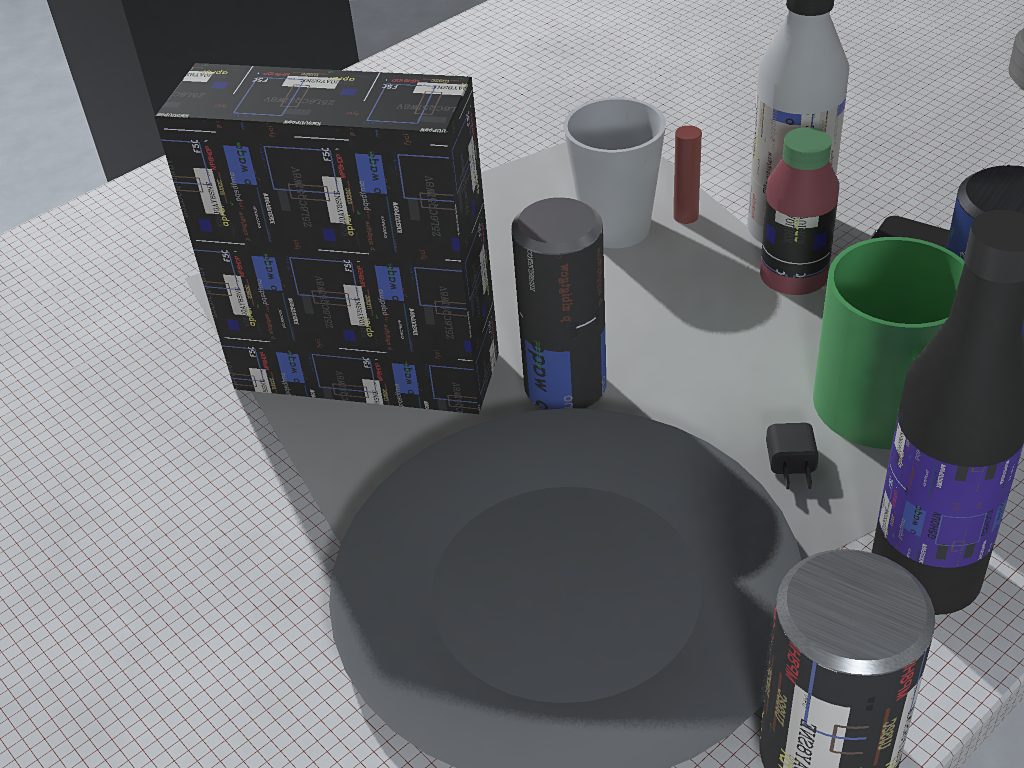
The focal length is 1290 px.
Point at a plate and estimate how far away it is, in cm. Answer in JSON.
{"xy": [562, 593], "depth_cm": 70.9}
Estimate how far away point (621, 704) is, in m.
0.652
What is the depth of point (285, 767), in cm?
64.6
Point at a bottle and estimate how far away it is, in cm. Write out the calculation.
Pixel: (800, 215)
Opposite edges: (790, 294), (810, 128)
Apparent size = √((810 − 790)² + (294 − 128)²) = 167 px
Real size ≈ 11.6 cm
Distance from the camera = focal length × real size / apparent size = 1290 × 11.6 / 167 = 89.6 cm
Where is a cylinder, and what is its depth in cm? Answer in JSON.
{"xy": [687, 174], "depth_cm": 92.5}
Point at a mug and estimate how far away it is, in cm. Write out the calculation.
Pixel: (874, 346)
Opposite edges: (848, 439), (904, 237)
Apparent size = √((904 − 848)² + (439 − 237)²) = 210 px
Real size ≈ 12.5 cm
Distance from the camera = focal length × real size / apparent size = 1290 × 12.5 / 210 = 76.8 cm
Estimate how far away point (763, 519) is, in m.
0.724
